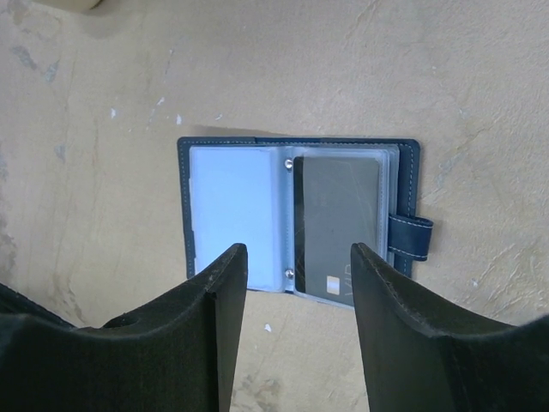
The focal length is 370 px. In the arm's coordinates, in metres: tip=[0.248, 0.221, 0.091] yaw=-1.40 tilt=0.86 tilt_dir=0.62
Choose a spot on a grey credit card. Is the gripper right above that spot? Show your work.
Grey credit card: pixel (336, 180)
Spot straight below the gripper: (351, 224)
Error right in the picture: about -0.008 m
Error up in the picture: about 0.024 m
Picture right, in the arm's axes = (cos(yaw), sin(yaw)) = (cos(-1.40), sin(-1.40)) = (0.170, -0.985)
Picture up, in the arm's axes = (-sin(yaw), cos(yaw)) = (0.985, 0.170)
Move = error right * picture right + error up * picture up = -0.008 * (0.170, -0.985) + 0.024 * (0.985, 0.170) = (0.022, 0.012) m
Target = tip + move = (0.248, 0.221) + (0.022, 0.012) = (0.270, 0.233) m
Length of the move = sqrt(0.022^2 + 0.012^2) = 0.025 m
Lined up (within 0.02 m)? 0.025 >= 0.02, so no
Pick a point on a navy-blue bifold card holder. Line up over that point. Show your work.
Navy-blue bifold card holder: pixel (296, 196)
Spot straight below the gripper: (351, 224)
Error right in the picture: about -0.035 m
Error up in the picture: about 0.013 m
Picture right, in the arm's axes = (cos(yaw), sin(yaw)) = (cos(-1.40), sin(-1.40)) = (0.170, -0.985)
Picture up, in the arm's axes = (-sin(yaw), cos(yaw)) = (0.985, 0.170)
Move = error right * picture right + error up * picture up = -0.035 * (0.170, -0.985) + 0.013 * (0.985, 0.170) = (0.007, 0.037) m
Target = tip + move = (0.248, 0.221) + (0.007, 0.037) = (0.255, 0.258) m
Length of the move = sqrt(0.007^2 + 0.037^2) = 0.038 m
Lined up before the move (within 0.02 m)? 0.038 >= 0.02, so no
